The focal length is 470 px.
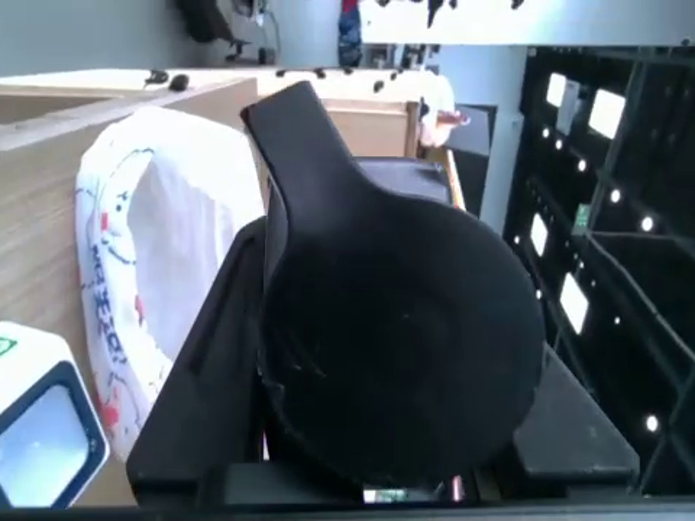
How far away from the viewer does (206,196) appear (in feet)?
1.494

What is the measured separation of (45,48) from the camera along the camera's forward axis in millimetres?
1175

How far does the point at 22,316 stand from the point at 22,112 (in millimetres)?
635

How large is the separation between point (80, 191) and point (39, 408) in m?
0.170

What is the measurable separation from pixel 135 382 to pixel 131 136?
198 mm

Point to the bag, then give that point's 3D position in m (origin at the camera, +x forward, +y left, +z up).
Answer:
(154, 261), at (0.486, 0.204, -0.001)

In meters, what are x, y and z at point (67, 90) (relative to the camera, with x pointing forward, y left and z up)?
(0.804, 0.502, 0.306)

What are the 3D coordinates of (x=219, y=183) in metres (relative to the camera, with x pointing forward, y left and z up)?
(0.451, 0.124, 0.075)

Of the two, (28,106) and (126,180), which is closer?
(126,180)

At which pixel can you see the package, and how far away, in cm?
[104,275], 34.4 cm

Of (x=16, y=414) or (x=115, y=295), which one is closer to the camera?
(x=16, y=414)

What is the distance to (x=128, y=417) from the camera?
0.391m

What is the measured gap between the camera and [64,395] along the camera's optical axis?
289 millimetres

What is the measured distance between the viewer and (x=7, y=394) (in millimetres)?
245

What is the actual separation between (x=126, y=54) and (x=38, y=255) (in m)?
1.471

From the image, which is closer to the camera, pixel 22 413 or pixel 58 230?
pixel 22 413

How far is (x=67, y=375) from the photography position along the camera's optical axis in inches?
11.40

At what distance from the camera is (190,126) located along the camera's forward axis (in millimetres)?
400

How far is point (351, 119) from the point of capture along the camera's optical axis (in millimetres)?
784
